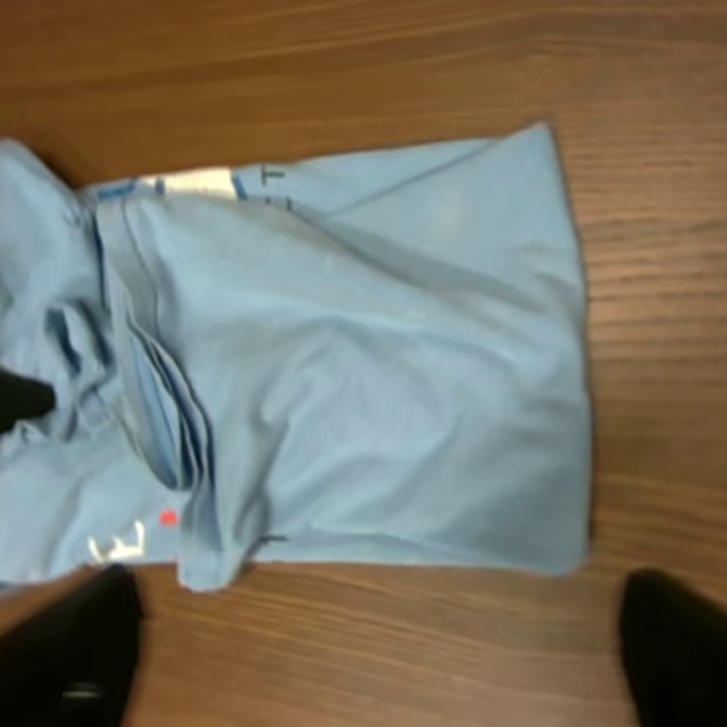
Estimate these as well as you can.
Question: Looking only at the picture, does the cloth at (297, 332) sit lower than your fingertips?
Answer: no

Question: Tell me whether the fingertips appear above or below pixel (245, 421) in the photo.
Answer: below

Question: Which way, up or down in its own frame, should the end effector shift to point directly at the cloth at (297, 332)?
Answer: down

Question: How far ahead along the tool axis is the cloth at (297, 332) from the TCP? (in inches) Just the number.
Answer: 10.0

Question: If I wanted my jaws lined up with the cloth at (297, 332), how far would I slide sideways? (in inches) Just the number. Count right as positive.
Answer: -1.8

